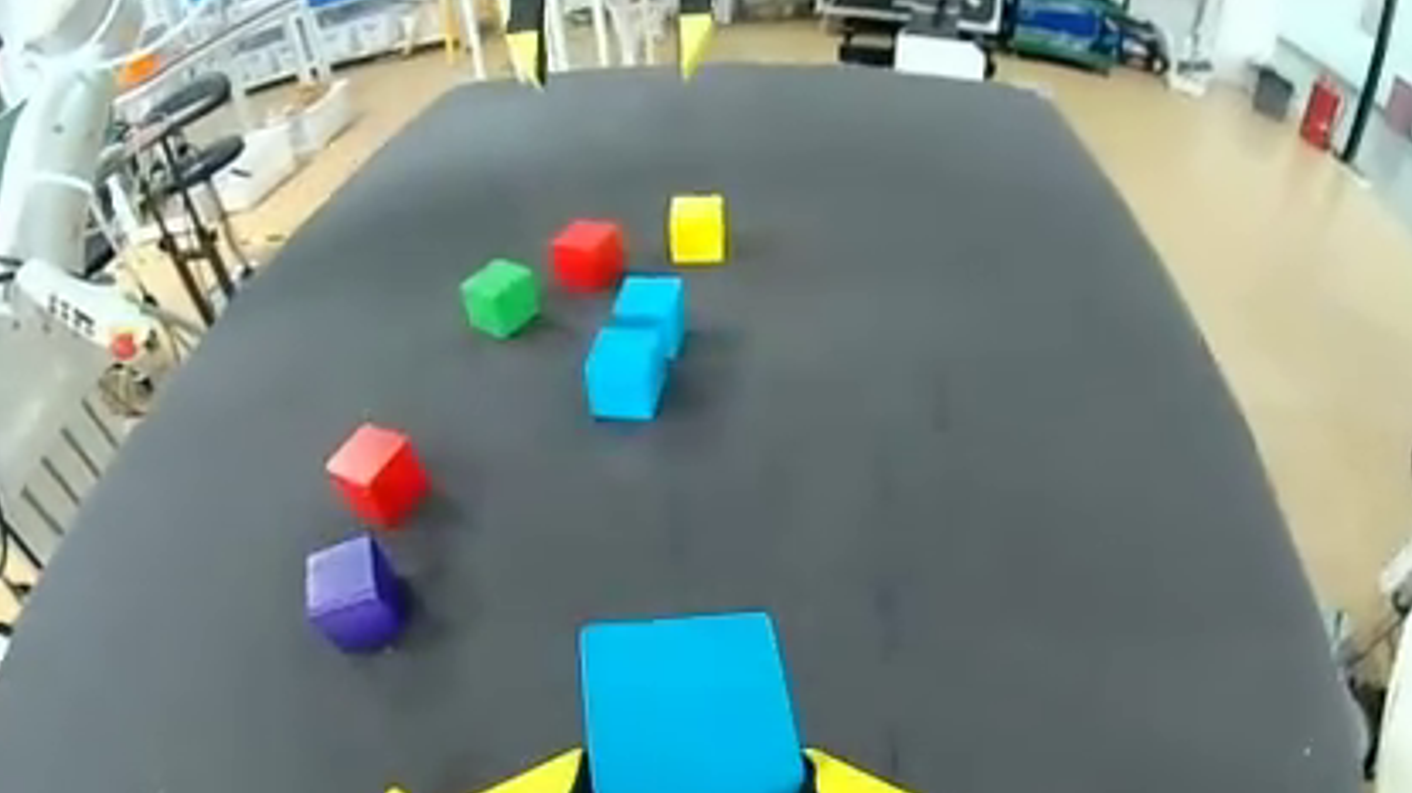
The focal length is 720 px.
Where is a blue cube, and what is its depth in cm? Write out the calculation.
Position in the image: (692, 747)
Edge pixels: (585, 741), (795, 721)
Size in the image = sqrt((795 - 585)^2 + (741 - 721)^2) = 211 px
Physical size: about 2.9 cm
Depth = focal length * physical size / size in the image = 720 * 2.9 / 211 = 9.9 cm
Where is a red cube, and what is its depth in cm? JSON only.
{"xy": [375, 471], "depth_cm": 28.1}
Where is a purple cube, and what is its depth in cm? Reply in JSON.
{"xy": [352, 590], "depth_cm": 24.3}
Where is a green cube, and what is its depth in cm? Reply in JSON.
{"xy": [505, 287], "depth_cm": 36.5}
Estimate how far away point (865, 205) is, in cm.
46.0
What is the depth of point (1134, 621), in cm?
25.4
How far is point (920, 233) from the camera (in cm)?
43.5
